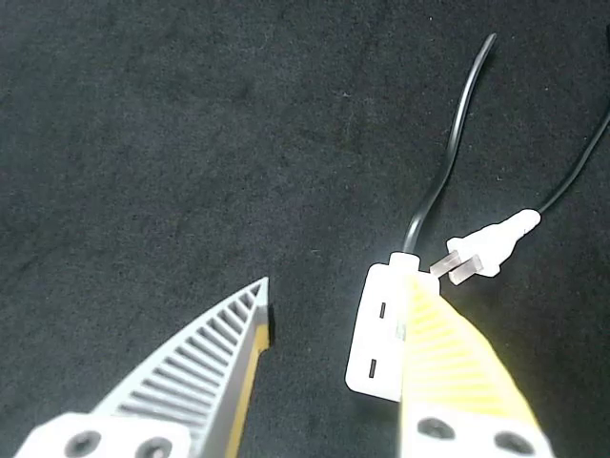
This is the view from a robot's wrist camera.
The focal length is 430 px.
Along the camera's viewing axis, the two-prong plug at (489, 240) is 176mm out.
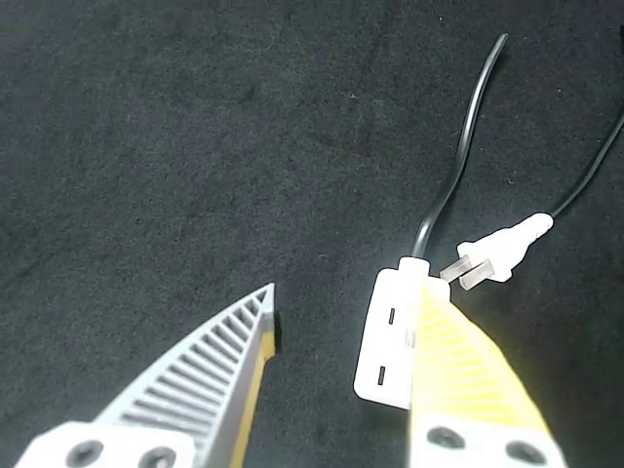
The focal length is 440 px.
Along the camera's viewing axis, the white outlet socket at (390, 332) is 160mm out.
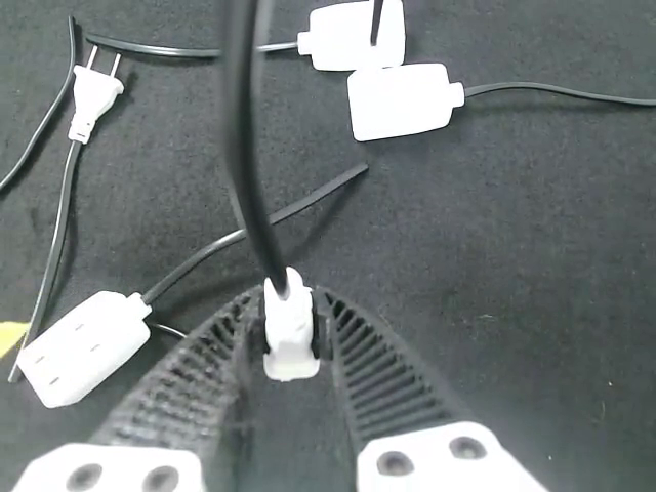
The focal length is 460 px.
Along the camera's viewing axis, the plug at (286, 327) is 119mm out.
